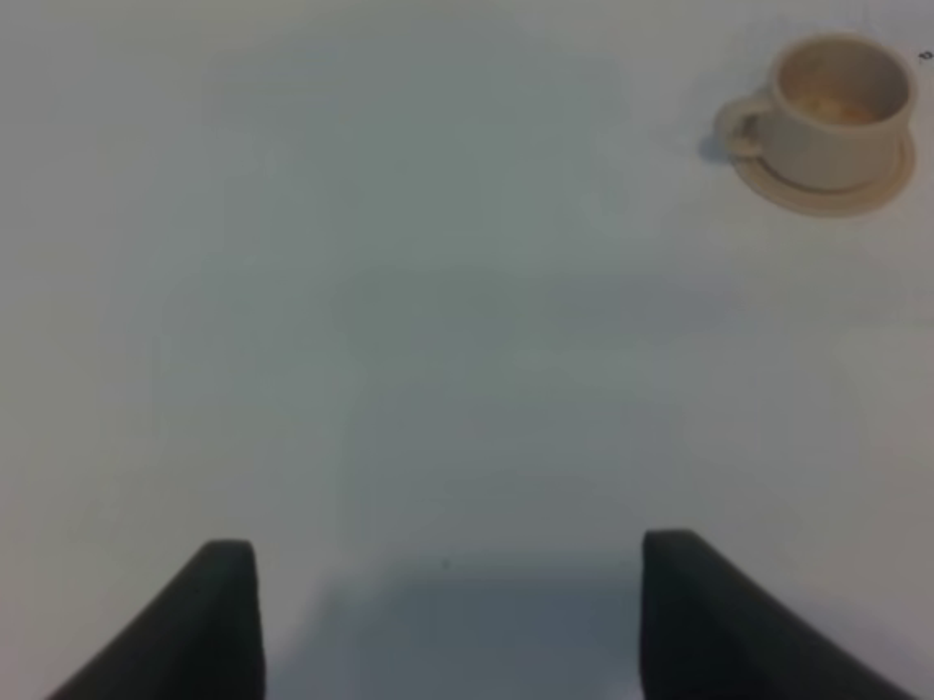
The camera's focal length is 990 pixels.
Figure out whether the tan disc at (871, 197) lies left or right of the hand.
right
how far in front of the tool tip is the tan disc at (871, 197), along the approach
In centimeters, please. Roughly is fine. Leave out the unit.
26
